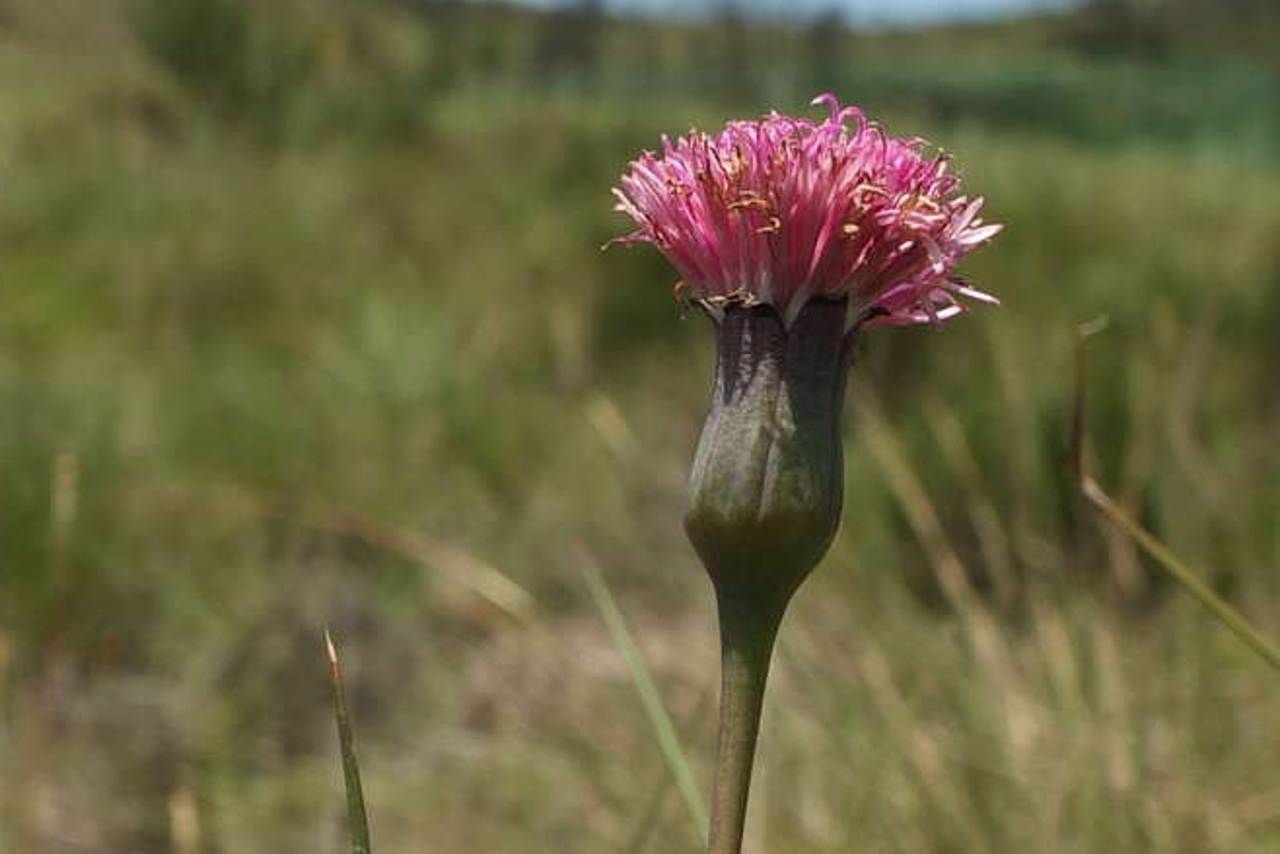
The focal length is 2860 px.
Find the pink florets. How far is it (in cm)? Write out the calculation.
Location: (808, 218)
Edges: (617, 191), (996, 238)
Size in pixels = sqrt((996 - 617)^2 + (238 - 191)^2) = 382 px
Real size ≈ 2.2 cm
Depth = focal length * real size / size in pixels = 2860 * 2.2 / 382 = 16.5 cm
